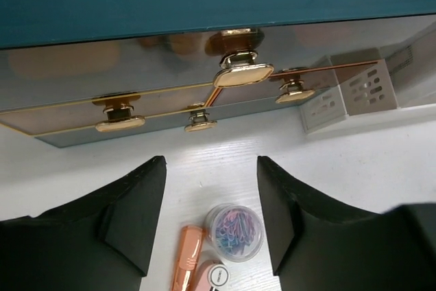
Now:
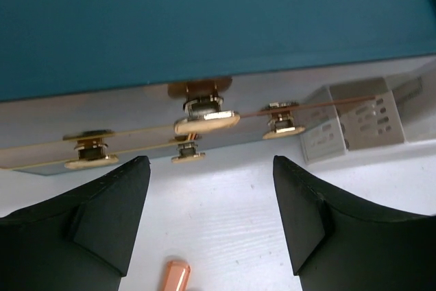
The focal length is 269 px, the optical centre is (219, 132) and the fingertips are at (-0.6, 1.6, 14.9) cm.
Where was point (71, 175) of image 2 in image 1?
[85, 147]
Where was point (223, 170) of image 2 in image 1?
[232, 139]
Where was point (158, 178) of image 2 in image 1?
[171, 147]
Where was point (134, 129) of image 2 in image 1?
[167, 87]
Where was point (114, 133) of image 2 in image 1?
[142, 94]
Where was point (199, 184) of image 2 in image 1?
[209, 153]
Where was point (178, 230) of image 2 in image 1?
[190, 198]
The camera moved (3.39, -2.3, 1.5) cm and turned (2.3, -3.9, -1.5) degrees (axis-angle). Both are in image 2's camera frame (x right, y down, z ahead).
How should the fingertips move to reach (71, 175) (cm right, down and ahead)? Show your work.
Same point in image 1: (85, 147)
Lens distortion: small
With the camera's turn undone = (85, 147) rotated by (-2.3, 3.9, 1.5) degrees = (106, 154)
Parallax in x = 106 - 71 = 35 px
Pixels from centre = 106 - 219 = -113 px
Depth = (focal length × move right - pixels from centre × move ahead) / parallax = (269 × 3.39 - (-113) × 1.5) / 35 = (911.91 - (-169.5)) / 35 = 1081.41 / 35 = 30.9 cm
Right of the camera ≈ -17.2 cm
Down from the camera ≈ 5.0 cm
Offset = (right, down, depth) - fingertips = (-17.2, 5.0, 30.9) - (-0.6, 1.6, 14.9) = (-16.6, 3.4, 16.0) cm
Between the fingers? no
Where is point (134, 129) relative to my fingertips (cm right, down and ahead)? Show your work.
Same point in image 1: (167, 87)
Lens distortion: small
With the camera's turn undone = (167, 87) rotated by (-2.3, 3.9, 1.5) degrees = (187, 97)
Parallax in x = 187 - 134 = 53 px
Pixels from centre = 187 - 219 = -32 px
Depth = (focal length × move right - pixels from centre × move ahead) / parallax = (269 × 3.39 - (-32) × 1.5) / 53 = (911.91 - (-48)) / 53 = 959.91 / 53 = 18.1 cm
Right of the camera = (x - centre x) × depth / focal length = (134 - 219) × 18.1 / 269 = -5.7 cm
Down from the camera = (y - centre y) × depth / focal length = (129 - 132) × 18.1 / 269 = -0.2 cm
Offset = (right, down, depth) - fingertips = (-5.7, -0.2, 18.1) - (-0.6, 1.6, 14.9) = (-5.1, -1.8, 3.2) cm
Between the fingers? no
